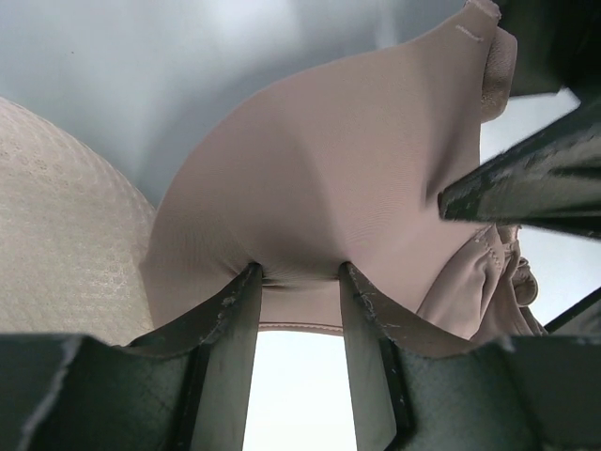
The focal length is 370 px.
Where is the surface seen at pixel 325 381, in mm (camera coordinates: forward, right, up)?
(218, 13, -94)

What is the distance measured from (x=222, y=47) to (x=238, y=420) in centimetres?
13.1

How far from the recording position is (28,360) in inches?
1.30

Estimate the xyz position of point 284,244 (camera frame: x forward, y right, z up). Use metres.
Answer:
(0.138, -0.007, -0.008)

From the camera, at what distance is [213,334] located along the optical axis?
0.079 m

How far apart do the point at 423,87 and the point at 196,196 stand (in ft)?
0.296

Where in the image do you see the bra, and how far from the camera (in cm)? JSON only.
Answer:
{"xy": [329, 178], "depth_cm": 13.3}

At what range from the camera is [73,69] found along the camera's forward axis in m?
0.126

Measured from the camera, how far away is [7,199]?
12.4 centimetres

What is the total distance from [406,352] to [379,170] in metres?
0.088

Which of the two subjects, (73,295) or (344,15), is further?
(344,15)

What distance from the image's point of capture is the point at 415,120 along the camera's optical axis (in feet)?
0.445

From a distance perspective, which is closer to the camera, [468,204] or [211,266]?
[468,204]

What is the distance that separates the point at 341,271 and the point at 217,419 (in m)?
0.078

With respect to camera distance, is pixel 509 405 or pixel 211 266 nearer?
pixel 509 405

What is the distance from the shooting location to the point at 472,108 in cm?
14.2

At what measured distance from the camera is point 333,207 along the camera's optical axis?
0.451ft

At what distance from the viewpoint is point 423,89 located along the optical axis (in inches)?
5.25
